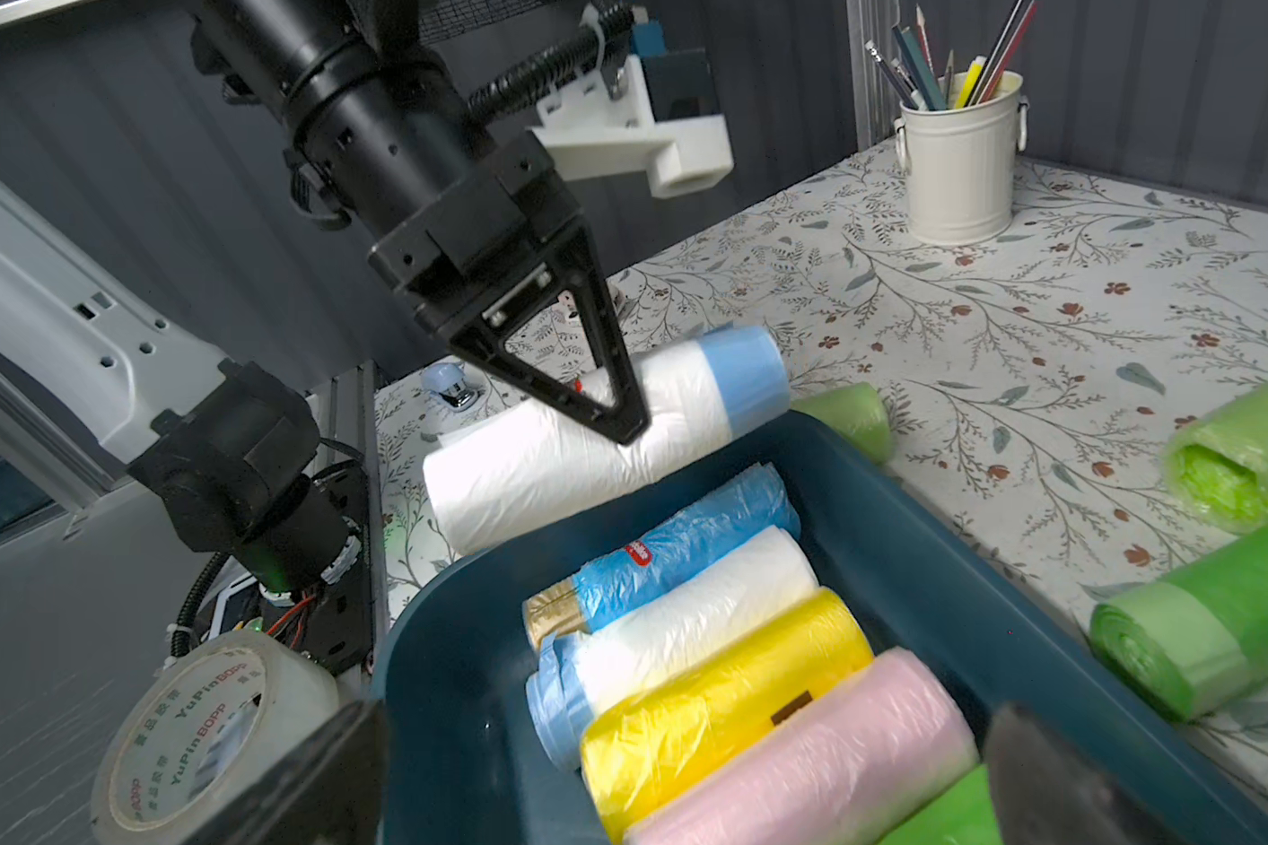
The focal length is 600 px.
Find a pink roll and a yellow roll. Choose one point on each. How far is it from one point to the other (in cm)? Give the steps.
Pink roll: pixel (877, 746), depth ~ 21.7 cm
Yellow roll: pixel (674, 731), depth ~ 24.2 cm
Difference across the image ~ 7.4 cm
Depth difference = 24.2 - 21.7 = 2.5 cm
Distance = sqrt(difference across the image**2 + depth difference**2) = sqrt(7.4**2 + 2.5**2) = 7.8 cm
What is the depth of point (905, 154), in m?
0.53
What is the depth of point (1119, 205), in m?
0.53
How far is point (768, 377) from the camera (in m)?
0.24
